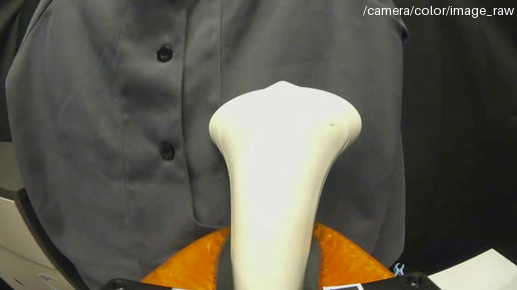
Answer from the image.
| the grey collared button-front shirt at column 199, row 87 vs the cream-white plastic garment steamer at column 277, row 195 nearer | cream-white plastic garment steamer |
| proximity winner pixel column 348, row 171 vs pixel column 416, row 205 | pixel column 348, row 171 |
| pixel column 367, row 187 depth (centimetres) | 19.3 |
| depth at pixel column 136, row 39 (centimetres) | 19.3 |
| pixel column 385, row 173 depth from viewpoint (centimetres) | 18.9 |
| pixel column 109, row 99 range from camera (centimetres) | 20.3 |
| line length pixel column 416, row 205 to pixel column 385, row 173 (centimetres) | 95.1 |
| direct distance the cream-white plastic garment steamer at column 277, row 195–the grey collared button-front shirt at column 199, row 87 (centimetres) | 13.1 |
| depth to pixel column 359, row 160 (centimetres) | 19.3 |
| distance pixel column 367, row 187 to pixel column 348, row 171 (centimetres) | 2.3 |
